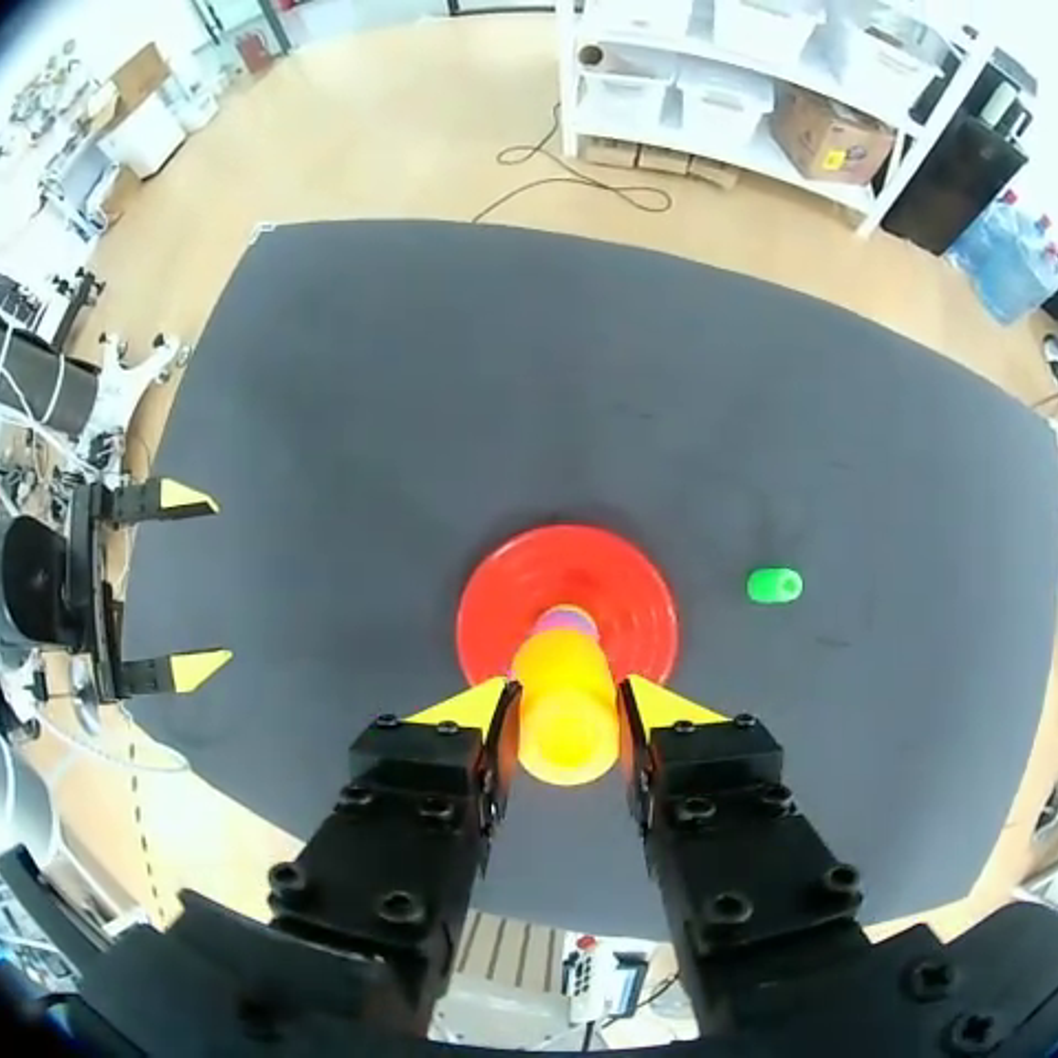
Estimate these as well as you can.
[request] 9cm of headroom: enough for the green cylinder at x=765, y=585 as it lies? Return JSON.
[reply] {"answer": true}
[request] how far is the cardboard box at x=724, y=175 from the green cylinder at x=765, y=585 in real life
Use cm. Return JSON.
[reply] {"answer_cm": 149}
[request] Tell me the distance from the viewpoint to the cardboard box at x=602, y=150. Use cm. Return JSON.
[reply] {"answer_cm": 125}
